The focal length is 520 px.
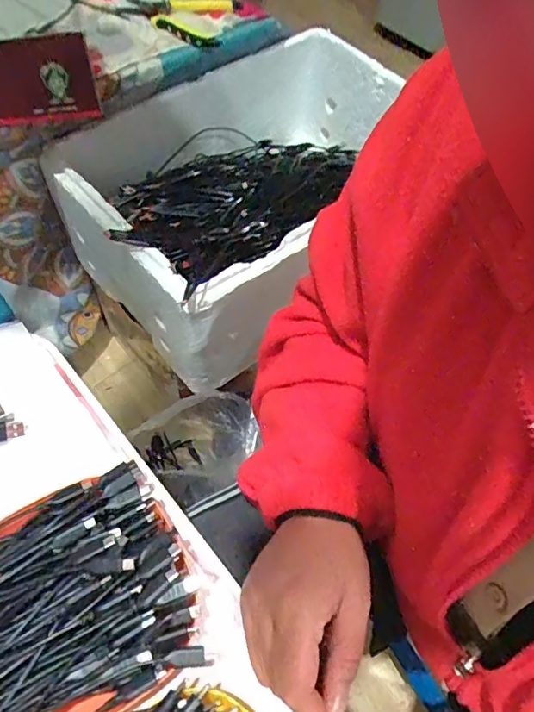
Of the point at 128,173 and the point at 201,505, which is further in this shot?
the point at 128,173

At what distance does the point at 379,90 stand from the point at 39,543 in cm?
81.3

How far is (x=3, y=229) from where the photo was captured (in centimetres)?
69.7

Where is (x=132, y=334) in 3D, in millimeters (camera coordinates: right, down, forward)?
(-274, -43, 1049)

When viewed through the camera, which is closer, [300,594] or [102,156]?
[300,594]

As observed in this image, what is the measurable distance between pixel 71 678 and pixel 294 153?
73.8 centimetres

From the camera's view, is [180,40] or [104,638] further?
[180,40]

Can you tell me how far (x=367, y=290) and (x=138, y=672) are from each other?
26.4cm

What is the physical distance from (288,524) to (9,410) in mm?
241

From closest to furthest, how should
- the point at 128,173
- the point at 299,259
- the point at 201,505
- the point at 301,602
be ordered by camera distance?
the point at 301,602 → the point at 201,505 → the point at 299,259 → the point at 128,173

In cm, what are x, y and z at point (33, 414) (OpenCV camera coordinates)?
(-18.8, 4.7, 41.4)

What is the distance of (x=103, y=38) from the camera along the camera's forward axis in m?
0.594

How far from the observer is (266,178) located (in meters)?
0.721

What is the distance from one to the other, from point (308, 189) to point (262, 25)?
252 mm

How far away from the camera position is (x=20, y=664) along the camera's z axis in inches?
11.00

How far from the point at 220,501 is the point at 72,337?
0.612 meters

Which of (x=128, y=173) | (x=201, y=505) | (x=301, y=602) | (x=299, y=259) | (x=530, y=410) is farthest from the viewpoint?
(x=128, y=173)

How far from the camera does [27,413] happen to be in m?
0.413

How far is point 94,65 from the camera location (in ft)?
1.996

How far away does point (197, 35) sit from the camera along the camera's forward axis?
70.1 centimetres

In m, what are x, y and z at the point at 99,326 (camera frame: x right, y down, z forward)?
(-0.317, -0.056, 0.975)

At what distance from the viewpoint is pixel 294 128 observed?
90.9cm

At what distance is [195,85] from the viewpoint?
73.6 centimetres
